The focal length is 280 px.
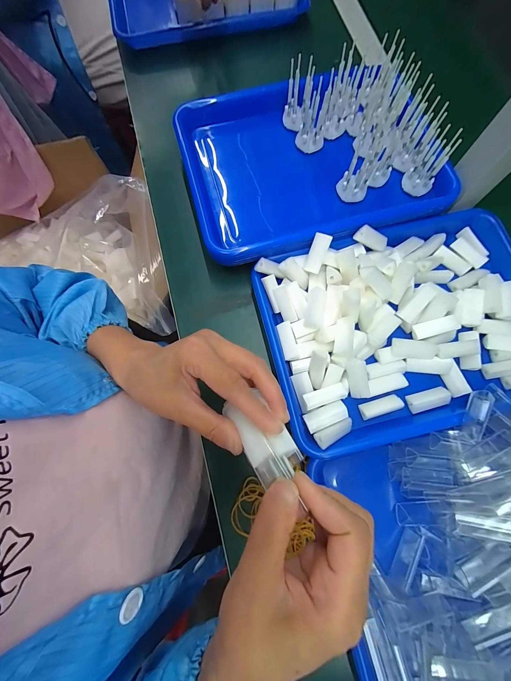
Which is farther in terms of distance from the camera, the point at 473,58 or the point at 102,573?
the point at 473,58

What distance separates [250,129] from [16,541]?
52.4 centimetres

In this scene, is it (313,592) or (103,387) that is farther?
(103,387)

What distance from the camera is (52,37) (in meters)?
0.689

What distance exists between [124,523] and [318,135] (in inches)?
19.23

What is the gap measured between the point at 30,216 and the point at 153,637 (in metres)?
0.736

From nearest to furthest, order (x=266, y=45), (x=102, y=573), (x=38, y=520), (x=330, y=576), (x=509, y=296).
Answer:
(x=330, y=576) < (x=38, y=520) < (x=102, y=573) < (x=509, y=296) < (x=266, y=45)

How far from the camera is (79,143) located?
508 millimetres

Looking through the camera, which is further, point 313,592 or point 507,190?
point 507,190

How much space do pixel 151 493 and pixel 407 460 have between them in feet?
0.857

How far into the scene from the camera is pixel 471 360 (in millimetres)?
325

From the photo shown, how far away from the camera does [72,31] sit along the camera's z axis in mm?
707

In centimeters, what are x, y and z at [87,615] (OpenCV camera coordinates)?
(-10.8, 17.6, 17.8)

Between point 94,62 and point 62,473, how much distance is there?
1.055m

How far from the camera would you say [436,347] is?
12.54 inches

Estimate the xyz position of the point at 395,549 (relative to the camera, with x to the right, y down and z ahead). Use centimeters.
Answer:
(14.5, 21.8, 28.8)

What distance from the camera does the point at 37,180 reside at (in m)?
0.527

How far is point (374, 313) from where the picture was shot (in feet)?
1.086

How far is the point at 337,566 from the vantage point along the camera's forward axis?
142 millimetres

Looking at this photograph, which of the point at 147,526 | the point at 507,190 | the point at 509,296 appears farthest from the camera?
the point at 507,190

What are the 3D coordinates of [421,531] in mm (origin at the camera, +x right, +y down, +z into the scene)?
(171, 196, 284)

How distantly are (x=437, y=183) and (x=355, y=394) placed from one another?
29.4 centimetres

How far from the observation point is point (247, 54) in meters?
0.485
